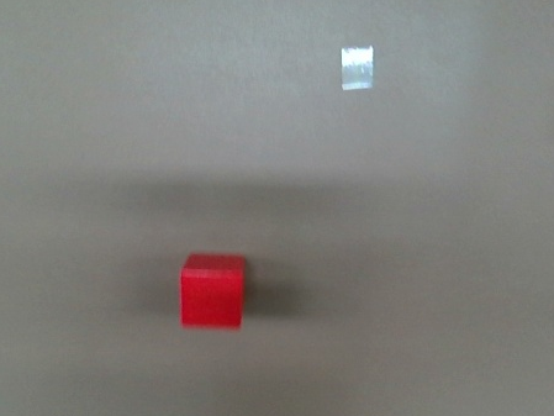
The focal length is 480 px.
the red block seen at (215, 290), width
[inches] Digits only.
2.0
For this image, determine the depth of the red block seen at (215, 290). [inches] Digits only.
14.3
